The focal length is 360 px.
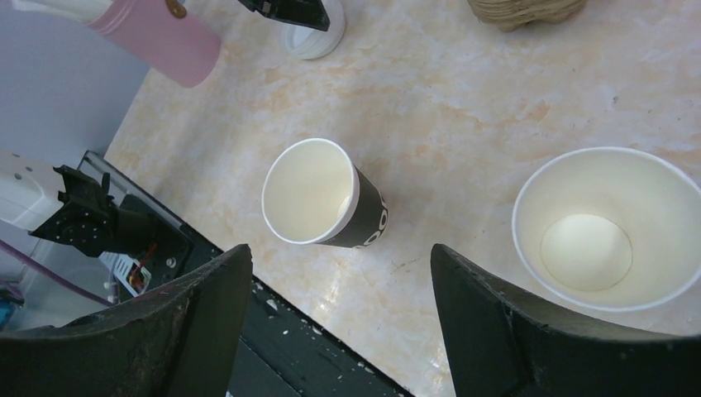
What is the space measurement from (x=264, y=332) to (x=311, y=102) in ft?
0.930

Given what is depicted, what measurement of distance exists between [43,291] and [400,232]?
687 millimetres

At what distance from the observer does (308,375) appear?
14.17 inches

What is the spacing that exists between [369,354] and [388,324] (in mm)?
34

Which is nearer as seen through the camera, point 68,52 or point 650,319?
point 650,319

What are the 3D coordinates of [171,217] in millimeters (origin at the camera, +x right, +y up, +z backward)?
(-267, -24, -530)

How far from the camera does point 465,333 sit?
0.345 feet

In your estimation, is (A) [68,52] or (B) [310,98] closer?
(B) [310,98]

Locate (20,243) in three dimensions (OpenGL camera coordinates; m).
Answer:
(-0.625, -0.080, -0.668)

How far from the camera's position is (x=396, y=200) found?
14.50 inches

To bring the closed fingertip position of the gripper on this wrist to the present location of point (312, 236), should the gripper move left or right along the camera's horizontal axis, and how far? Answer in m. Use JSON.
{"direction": "left", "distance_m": 0.030}

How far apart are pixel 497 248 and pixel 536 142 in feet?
0.334

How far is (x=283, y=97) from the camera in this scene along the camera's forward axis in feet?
1.589

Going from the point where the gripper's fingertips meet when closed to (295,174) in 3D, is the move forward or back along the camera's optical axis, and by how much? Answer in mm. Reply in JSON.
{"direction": "forward", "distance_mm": 175}

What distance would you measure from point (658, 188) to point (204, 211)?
0.484 meters

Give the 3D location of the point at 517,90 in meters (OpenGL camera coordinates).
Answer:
(0.158, 0.105, -0.338)

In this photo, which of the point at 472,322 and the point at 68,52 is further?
the point at 68,52

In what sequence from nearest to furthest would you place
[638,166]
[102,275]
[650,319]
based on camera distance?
[638,166], [650,319], [102,275]

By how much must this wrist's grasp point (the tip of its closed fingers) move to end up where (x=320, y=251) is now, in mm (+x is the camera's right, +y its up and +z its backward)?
(-30, -35, -246)

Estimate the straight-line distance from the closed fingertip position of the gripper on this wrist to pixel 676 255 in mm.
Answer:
183

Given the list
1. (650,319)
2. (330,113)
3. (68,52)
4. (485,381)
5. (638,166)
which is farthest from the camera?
(68,52)

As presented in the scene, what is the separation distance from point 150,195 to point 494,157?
0.514 m

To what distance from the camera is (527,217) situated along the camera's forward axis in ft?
0.756

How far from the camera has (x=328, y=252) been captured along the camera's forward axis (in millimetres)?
389

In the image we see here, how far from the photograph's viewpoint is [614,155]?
0.645ft

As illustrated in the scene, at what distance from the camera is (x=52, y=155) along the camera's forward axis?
0.661 m

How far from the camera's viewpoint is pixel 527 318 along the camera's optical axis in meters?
0.074
